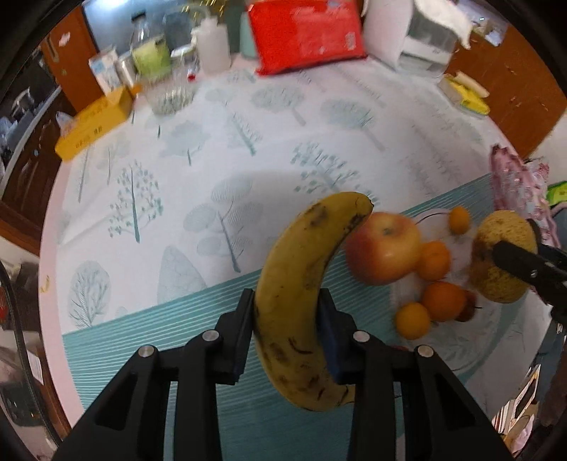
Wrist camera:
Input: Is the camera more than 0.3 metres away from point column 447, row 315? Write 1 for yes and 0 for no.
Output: 0
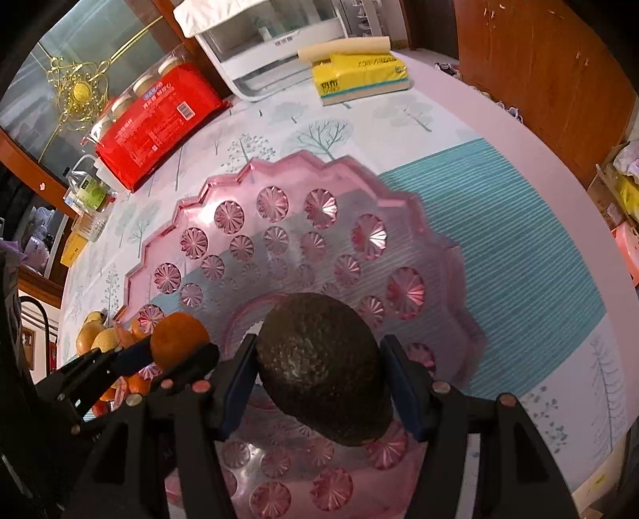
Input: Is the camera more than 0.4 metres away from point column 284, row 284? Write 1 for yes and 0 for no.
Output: 0
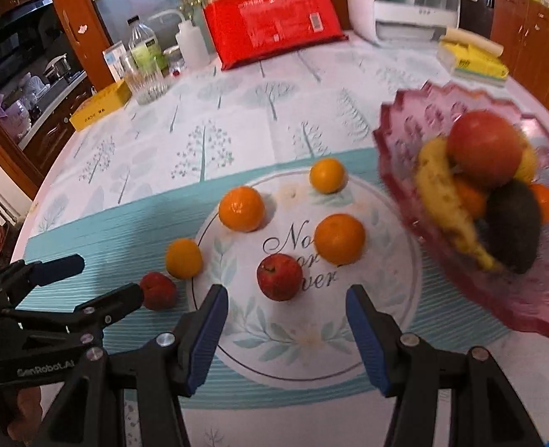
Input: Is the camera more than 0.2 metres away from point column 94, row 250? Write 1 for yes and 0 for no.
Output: 1
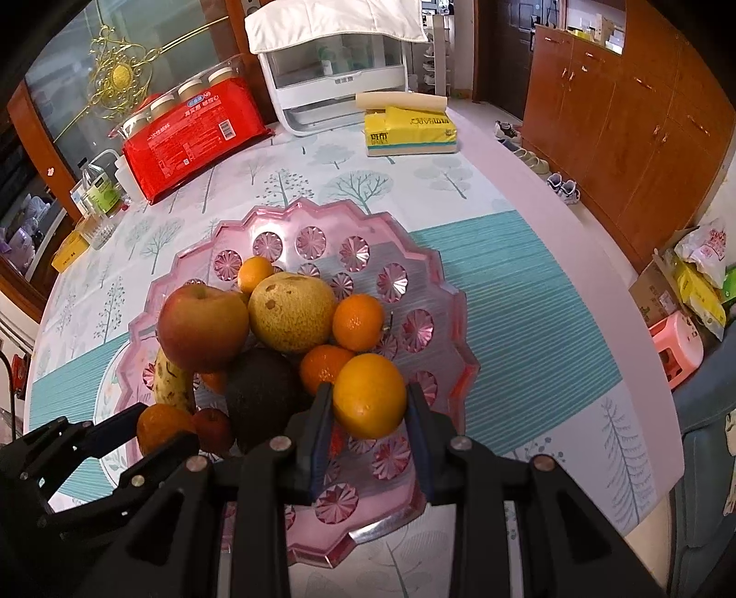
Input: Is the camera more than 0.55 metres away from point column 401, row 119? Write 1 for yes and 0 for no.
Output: 0
